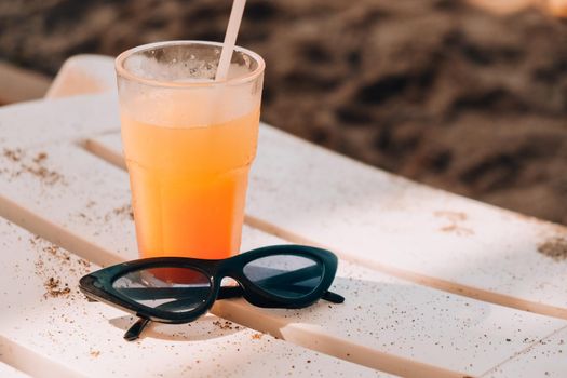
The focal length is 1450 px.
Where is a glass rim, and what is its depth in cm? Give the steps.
Pixel: (186, 84)
Edges: (115, 64), (264, 68)
Size in pixels = sqrt((264 - 115)^2 + (68 - 64)^2) = 149 px
Real size: about 8.4 cm
Distance = focal length * real size / size in pixels = 1450 * 8.4 / 149 = 81.7 cm
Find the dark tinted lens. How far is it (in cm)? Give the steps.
Pixel: (165, 288)
Edges: (112, 285), (210, 291)
Size in pixels = sqrt((210 - 112)^2 + (291 - 285)^2) = 98 px
Real size: about 5.5 cm
Distance = focal length * real size / size in pixels = 1450 * 5.5 / 98 = 81.4 cm
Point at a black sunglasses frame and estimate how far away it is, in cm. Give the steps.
Pixel: (215, 277)
Edges: (81, 289), (334, 274)
Size in pixels = sqrt((334 - 81)^2 + (289 - 274)^2) = 253 px
Real size: about 14.3 cm
Distance = focal length * real size / size in pixels = 1450 * 14.3 / 253 = 82.0 cm
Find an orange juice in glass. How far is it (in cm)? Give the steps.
Pixel: (188, 145)
Edges: (186, 41), (190, 255)
Size in pixels = sqrt((190 - 186)^2 + (255 - 41)^2) = 214 px
Real size: about 12.2 cm
Distance = focal length * real size / size in pixels = 1450 * 12.2 / 214 = 82.7 cm
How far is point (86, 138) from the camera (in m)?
1.076
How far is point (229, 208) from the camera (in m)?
0.844
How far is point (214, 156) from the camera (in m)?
0.815
